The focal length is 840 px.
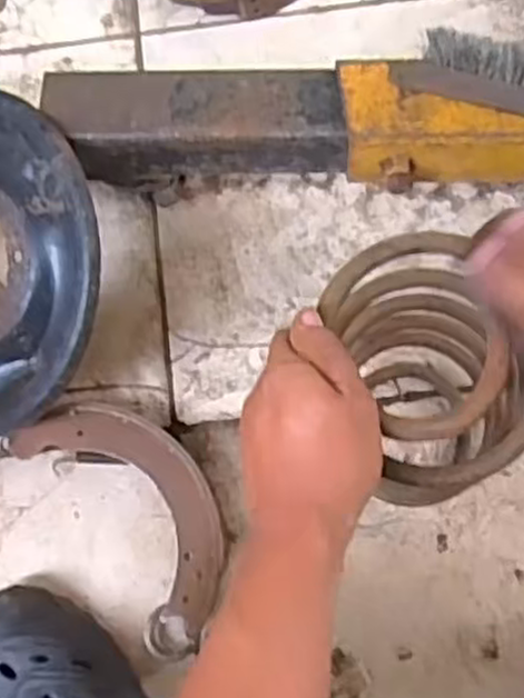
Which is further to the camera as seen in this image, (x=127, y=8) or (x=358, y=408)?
(x=127, y=8)

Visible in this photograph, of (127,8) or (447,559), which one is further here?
(127,8)

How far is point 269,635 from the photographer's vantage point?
0.326 metres

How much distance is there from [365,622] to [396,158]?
369mm

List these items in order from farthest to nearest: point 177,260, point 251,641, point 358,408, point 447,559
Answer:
1. point 177,260
2. point 447,559
3. point 358,408
4. point 251,641

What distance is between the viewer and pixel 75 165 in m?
0.604

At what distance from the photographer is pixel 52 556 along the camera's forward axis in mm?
711

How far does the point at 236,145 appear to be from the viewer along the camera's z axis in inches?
24.42

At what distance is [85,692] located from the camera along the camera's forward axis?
2.033ft

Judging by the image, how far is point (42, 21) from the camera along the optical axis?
84.1cm

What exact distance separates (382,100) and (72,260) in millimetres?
258

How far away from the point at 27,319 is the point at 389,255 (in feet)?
1.073

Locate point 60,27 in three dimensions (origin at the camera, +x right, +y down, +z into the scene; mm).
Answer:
(-202, -325, 839)

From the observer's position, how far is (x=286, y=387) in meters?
0.403

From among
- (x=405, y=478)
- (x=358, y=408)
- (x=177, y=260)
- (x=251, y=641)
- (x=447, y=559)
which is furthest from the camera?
(x=177, y=260)

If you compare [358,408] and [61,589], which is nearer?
[358,408]

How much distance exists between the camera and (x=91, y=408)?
706 millimetres

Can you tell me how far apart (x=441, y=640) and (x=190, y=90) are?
1.551 ft

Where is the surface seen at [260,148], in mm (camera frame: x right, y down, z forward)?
(-1, -152, 627)

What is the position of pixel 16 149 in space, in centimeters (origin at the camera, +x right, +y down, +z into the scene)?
(-18.9, -15.4, 64.7)

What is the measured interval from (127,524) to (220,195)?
307 millimetres

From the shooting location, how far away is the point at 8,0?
0.845 meters

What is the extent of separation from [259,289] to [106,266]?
0.144 m
